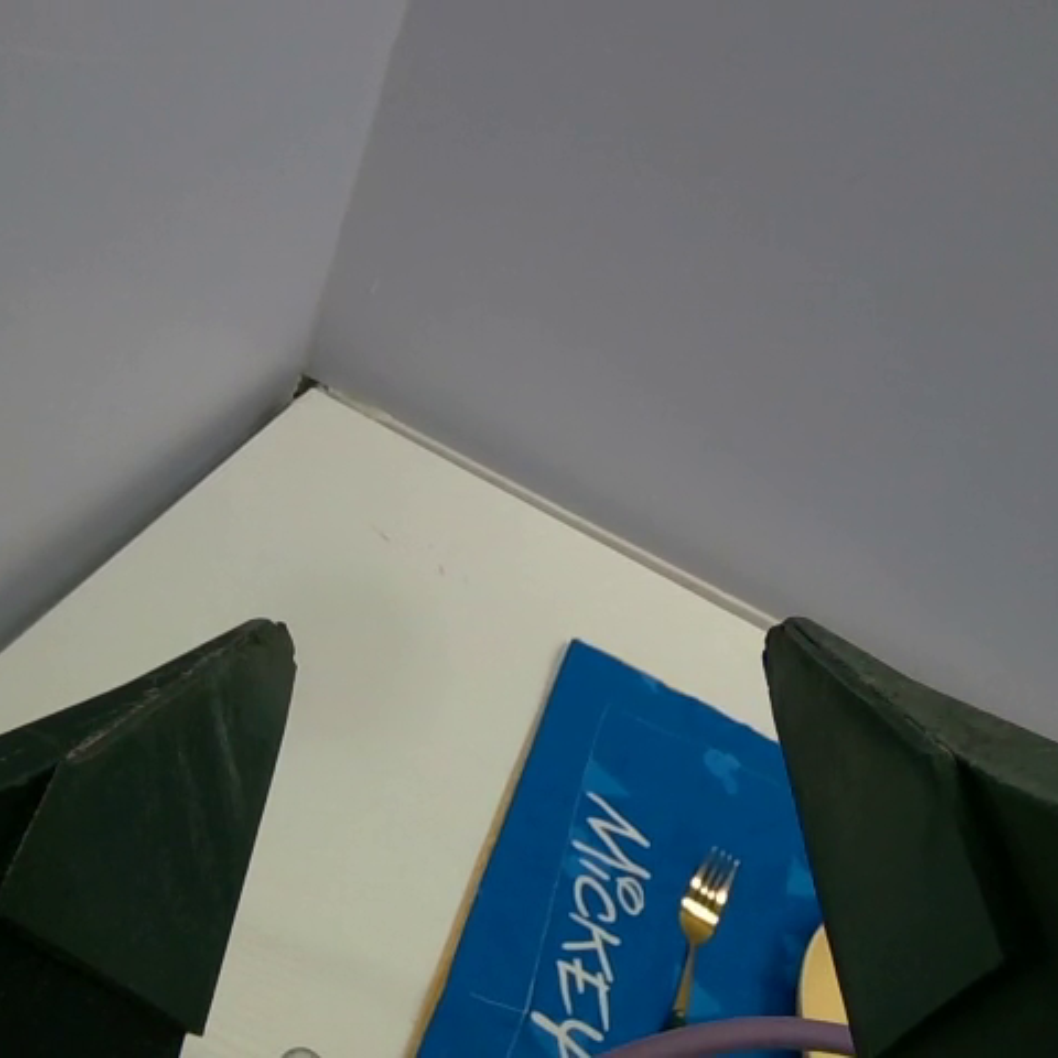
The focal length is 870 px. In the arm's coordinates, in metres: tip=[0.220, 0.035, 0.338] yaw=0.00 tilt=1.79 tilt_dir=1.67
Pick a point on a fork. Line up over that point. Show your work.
Fork: at (706, 893)
Going straight down, the gripper lands: below the image
Offset right in the image ≈ 0.248 m
Offset up in the image ≈ 0.183 m
Image right, in the arm's axes = (cos(yaw), sin(yaw)) = (cos(0.00), sin(0.00)) = (1.000, 0.000)
Image up, in the arm's axes = (-sin(yaw), cos(yaw)) = (0.000, 1.000)
Move = offset right · image right + offset up · image up = 0.248 · (1.000, 0.000) + 0.183 · (0.000, 1.000) = (0.248, 0.183) m
Target = tip + move = (0.220, 0.035) + (0.248, 0.183) = (0.468, 0.218) m
Distance to move = √(0.248² + 0.183²) = 0.308 m
Lined up before the move (within 0.02 m)? 0.308 ≥ 0.02, so no
